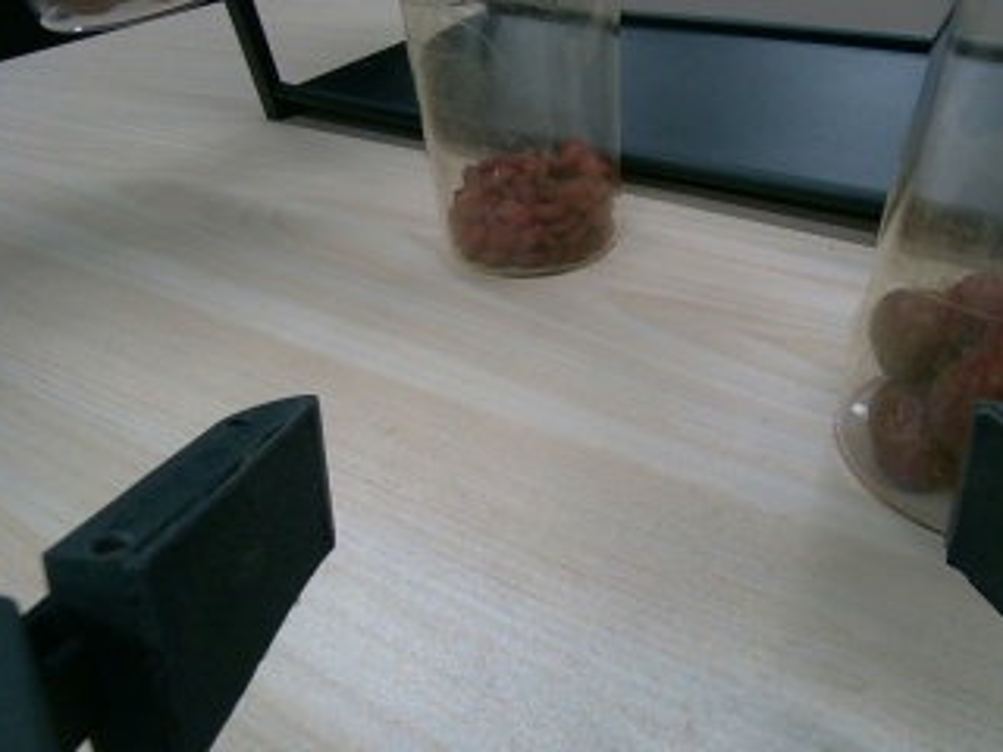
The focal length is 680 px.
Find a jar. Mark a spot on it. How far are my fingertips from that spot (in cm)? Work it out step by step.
Where the fingertips would meet: pixel (626, 415), depth: about 11.2 cm
Jar: pixel (515, 57), depth: about 19.3 cm
Forward = object depth - fingertip depth = 19.3 - 11.2 = 8.1 cm
Right of the fingertips: about -2.5 cm
Down from the fingertips: about -9.7 cm
Distance = sqrt(forward^2 + right^2 + down^2) = sqrt(8.1^2 + (-2.5)^2 + (-9.7)^2) = 12.9 cm
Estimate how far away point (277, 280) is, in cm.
24.2
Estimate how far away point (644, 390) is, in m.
0.19
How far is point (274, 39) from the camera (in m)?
0.50
